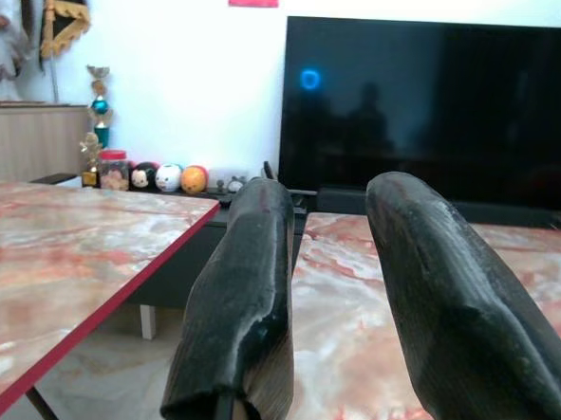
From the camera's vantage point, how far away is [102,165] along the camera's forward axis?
1.522 metres

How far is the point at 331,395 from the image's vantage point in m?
0.334

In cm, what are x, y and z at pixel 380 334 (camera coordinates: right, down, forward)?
(11.1, 13.9, 42.5)

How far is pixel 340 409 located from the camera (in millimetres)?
319

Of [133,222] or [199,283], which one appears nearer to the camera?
[199,283]

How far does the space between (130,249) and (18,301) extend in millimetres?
182

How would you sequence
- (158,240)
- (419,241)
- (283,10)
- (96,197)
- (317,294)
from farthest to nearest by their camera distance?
(283,10) > (96,197) > (158,240) > (317,294) > (419,241)

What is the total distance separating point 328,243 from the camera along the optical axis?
2.280 feet

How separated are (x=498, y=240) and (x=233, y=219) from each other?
2.648ft

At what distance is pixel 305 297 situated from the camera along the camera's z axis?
50.0 cm

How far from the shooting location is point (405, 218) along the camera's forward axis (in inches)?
2.90

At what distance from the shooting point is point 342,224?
81.2cm

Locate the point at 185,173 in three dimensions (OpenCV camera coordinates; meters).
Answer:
(-0.402, -0.153, 1.594)

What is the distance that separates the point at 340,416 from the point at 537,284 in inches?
16.69

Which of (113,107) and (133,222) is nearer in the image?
(133,222)

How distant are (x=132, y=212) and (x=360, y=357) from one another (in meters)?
0.591

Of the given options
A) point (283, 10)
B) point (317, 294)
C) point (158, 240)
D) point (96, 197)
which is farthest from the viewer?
point (283, 10)

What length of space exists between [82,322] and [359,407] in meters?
0.307

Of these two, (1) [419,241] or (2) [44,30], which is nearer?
(1) [419,241]

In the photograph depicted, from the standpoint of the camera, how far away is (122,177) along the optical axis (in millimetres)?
1557

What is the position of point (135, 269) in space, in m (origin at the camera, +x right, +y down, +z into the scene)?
(-0.210, 0.086, 0.548)

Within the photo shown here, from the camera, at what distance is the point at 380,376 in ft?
1.179
